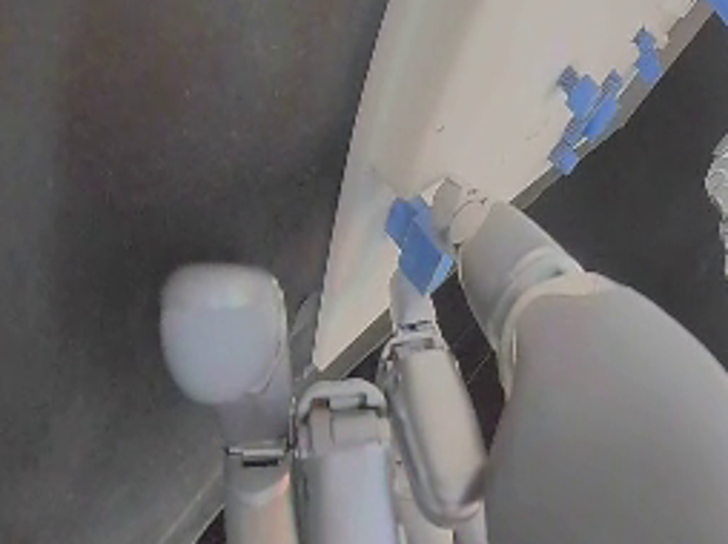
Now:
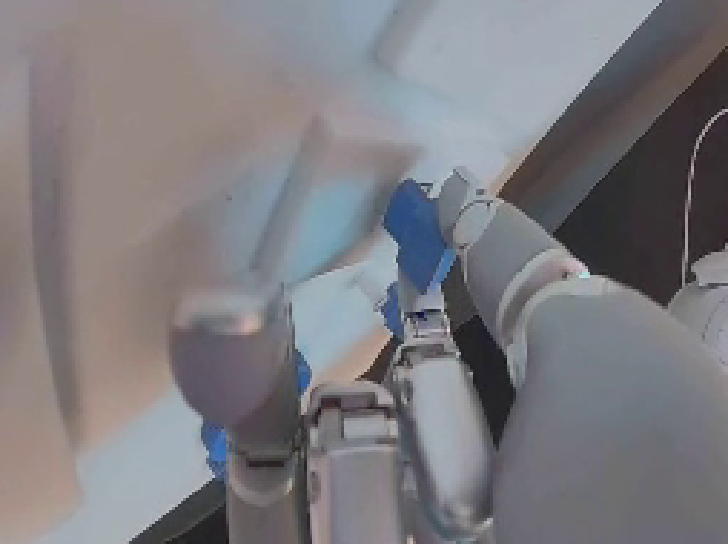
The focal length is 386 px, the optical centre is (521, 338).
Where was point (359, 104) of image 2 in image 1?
out of view
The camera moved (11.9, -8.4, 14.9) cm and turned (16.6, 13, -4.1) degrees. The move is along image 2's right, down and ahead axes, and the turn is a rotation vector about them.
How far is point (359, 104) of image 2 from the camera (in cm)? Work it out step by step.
In image 1: out of view, so can't triangulate
Estimated depth ≈ 8.9 cm
